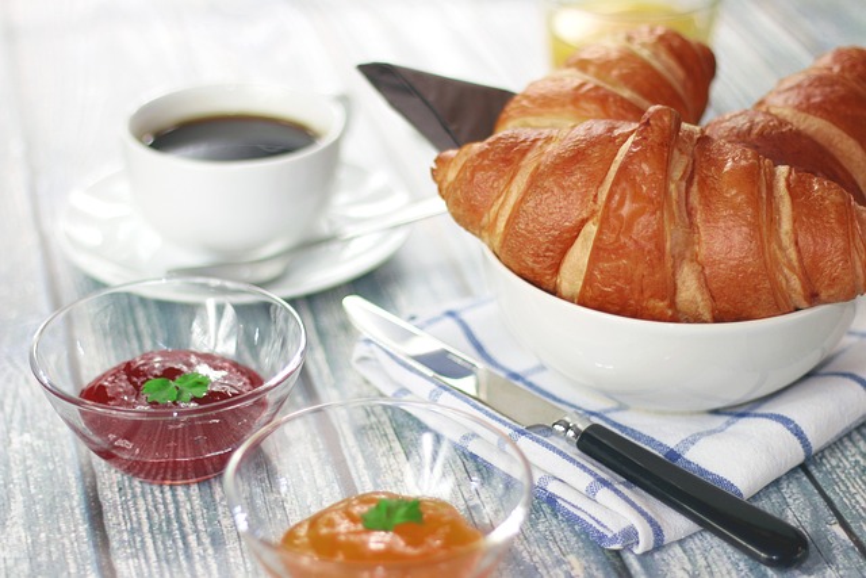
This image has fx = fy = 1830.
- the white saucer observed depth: 79.4 centimeters
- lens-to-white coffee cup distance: 75.6 centimeters
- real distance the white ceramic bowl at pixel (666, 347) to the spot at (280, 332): 14.8 centimeters
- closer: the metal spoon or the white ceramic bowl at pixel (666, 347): the white ceramic bowl
